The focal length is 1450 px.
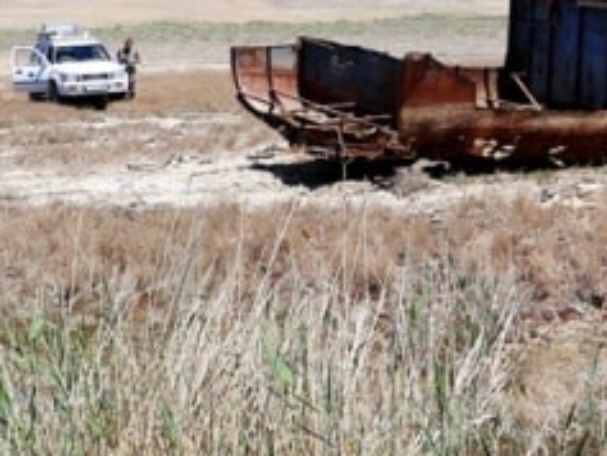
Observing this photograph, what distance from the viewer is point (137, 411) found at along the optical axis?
4895 millimetres

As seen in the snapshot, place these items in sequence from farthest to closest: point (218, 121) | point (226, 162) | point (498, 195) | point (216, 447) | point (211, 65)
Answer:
point (211, 65), point (218, 121), point (226, 162), point (498, 195), point (216, 447)

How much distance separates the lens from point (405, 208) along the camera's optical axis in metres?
13.8

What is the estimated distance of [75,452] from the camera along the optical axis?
4.79 m

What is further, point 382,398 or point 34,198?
point 34,198

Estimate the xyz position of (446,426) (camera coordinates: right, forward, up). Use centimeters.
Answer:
(51, 520, -70)

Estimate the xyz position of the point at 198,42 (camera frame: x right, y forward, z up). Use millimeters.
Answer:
(-4782, 65482, 8449)

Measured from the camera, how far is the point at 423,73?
15297 millimetres

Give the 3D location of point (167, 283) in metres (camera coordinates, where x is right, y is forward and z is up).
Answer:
(-0.56, 6.04, -0.23)

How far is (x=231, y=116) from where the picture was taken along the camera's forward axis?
26.4 meters

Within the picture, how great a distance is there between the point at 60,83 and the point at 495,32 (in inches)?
1818

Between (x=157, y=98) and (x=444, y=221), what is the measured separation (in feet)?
65.6

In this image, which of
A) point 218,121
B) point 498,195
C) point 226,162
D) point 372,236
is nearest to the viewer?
point 372,236

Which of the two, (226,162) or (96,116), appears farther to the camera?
(96,116)

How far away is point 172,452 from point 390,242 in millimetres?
6960

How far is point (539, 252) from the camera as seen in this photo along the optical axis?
1113cm

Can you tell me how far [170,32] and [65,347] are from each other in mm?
72680

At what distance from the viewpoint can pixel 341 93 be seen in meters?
16.9

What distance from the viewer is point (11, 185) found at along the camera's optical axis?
16.3m

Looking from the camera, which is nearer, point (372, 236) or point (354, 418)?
point (354, 418)

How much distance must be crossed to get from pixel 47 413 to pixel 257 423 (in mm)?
730

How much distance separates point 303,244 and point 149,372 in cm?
647

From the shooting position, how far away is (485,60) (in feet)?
149
